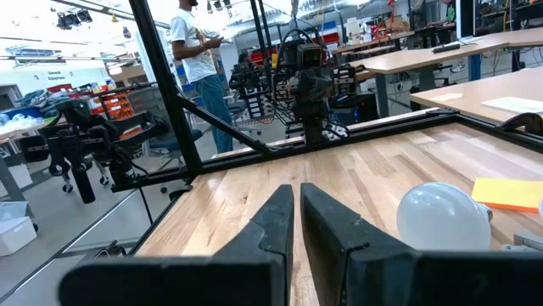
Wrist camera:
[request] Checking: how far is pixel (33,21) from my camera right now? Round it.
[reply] 4.2 meters, roughly.
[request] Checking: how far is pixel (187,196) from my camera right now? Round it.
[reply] 0.6 meters, roughly.
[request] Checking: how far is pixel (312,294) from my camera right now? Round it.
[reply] 0.3 meters, roughly.
